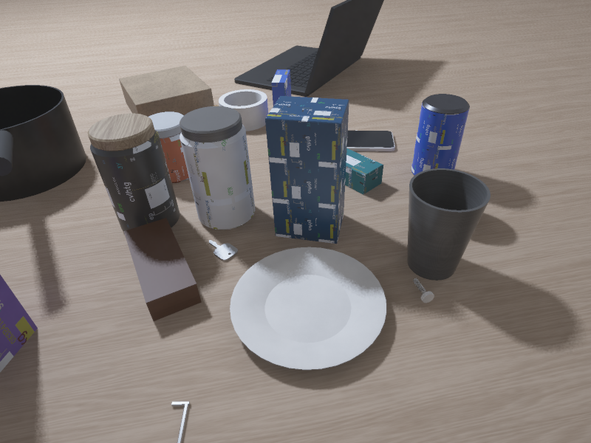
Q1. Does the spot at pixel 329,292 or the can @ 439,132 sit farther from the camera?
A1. The can @ 439,132 is further away.

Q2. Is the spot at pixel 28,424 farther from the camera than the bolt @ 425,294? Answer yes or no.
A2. No.

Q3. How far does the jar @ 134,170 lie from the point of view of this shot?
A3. About 0.494 meters from the camera.

